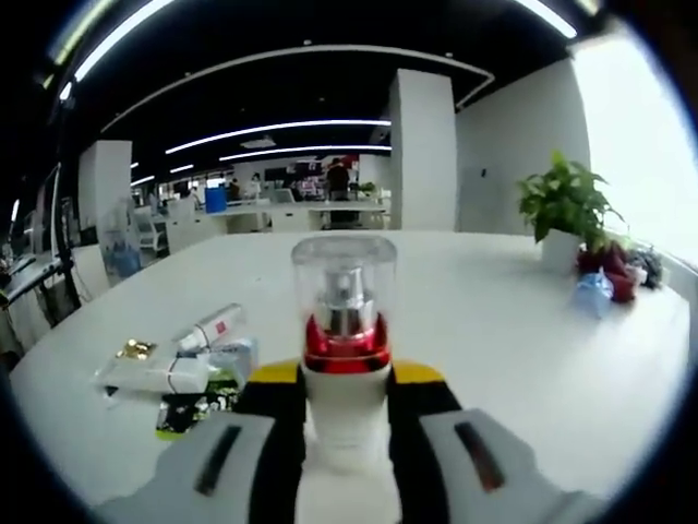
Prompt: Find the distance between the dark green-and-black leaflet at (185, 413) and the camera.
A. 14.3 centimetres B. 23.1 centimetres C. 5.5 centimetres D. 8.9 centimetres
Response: A.

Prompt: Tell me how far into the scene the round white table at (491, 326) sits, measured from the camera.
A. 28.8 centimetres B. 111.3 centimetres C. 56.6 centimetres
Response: A.

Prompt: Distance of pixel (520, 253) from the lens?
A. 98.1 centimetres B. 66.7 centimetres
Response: B.

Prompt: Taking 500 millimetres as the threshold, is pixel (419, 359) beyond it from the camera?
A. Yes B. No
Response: B.

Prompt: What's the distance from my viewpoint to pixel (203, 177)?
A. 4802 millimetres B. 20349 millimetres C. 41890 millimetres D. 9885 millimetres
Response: A.

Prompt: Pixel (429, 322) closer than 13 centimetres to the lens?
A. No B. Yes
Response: A.

